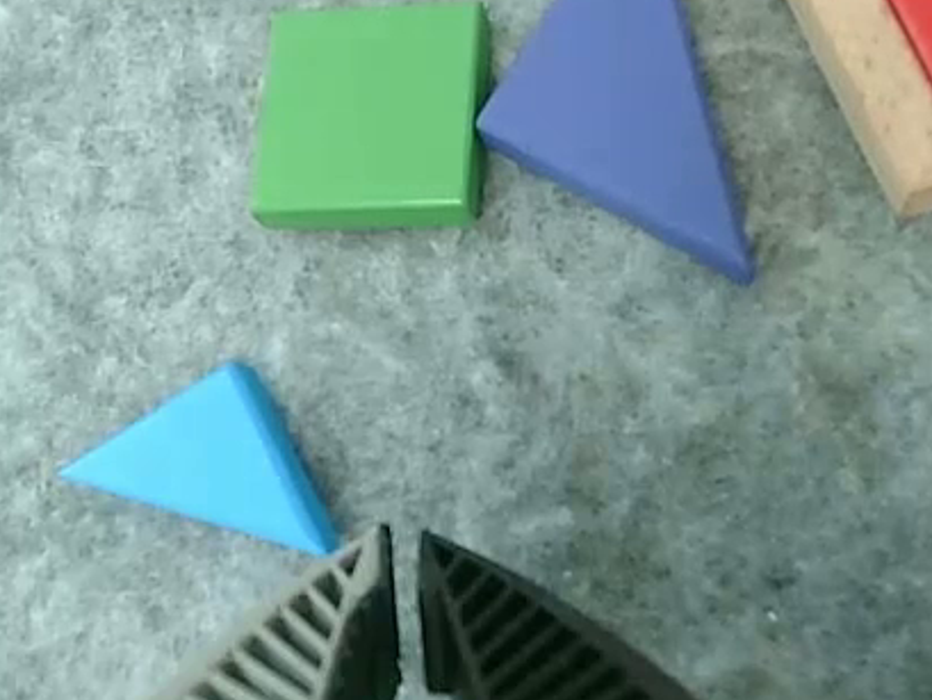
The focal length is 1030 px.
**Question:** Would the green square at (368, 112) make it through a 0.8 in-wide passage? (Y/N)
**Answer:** N.

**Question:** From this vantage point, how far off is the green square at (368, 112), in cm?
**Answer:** About 16.1 cm.

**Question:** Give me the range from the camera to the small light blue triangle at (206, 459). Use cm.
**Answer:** About 15.0 cm.

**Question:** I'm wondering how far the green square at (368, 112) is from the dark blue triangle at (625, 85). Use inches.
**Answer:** About 1.6 in.

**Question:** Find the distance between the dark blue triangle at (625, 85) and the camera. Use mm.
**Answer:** About 155 mm.

